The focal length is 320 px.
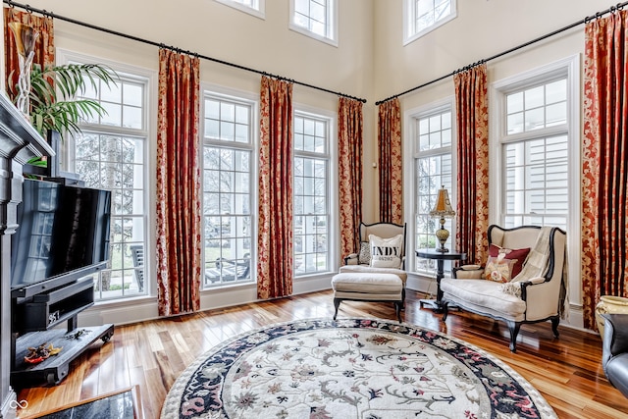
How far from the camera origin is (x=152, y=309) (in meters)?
3.70

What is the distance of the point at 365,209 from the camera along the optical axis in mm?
5523

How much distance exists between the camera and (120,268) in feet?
12.1

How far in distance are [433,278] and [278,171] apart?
2.75m

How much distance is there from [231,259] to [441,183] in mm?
3250

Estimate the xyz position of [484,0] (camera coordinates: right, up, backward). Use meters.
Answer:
(2.17, 2.67, -4.11)

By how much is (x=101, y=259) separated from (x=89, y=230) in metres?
0.37

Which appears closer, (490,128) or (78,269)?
(78,269)

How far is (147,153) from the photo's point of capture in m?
3.72

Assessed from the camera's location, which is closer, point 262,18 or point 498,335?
point 498,335

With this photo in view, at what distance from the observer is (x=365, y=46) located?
564cm

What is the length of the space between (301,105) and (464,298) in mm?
3422

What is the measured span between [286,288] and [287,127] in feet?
7.67

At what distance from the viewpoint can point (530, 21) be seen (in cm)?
368

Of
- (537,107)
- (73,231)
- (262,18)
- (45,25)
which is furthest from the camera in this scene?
(262,18)

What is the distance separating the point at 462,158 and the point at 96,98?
175 inches

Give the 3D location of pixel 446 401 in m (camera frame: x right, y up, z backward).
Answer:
(0.84, -1.22, -2.04)

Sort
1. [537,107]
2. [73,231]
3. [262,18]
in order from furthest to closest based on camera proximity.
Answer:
[262,18] > [537,107] > [73,231]

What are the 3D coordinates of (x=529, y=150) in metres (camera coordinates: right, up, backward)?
(2.58, 0.71, -3.86)

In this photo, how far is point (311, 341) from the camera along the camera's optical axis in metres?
2.98

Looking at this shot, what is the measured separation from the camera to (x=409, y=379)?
7.56 feet

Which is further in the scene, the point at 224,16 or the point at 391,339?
the point at 224,16

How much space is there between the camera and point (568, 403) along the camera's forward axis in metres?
2.04
